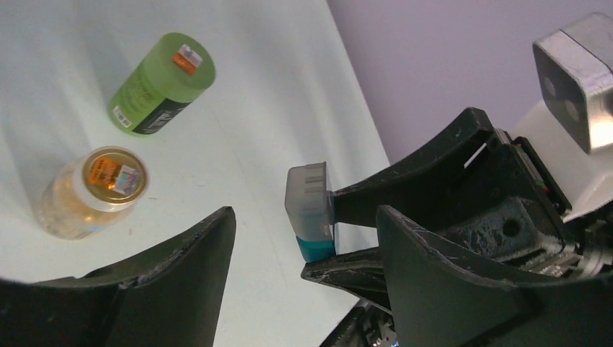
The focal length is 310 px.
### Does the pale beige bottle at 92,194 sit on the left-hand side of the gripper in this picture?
yes

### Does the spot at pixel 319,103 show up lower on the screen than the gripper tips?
no

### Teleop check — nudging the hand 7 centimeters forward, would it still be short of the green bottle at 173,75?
yes

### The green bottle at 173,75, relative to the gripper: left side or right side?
left

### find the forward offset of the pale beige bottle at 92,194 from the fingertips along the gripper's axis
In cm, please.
about 2.5 centimeters

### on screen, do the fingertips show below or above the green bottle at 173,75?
below

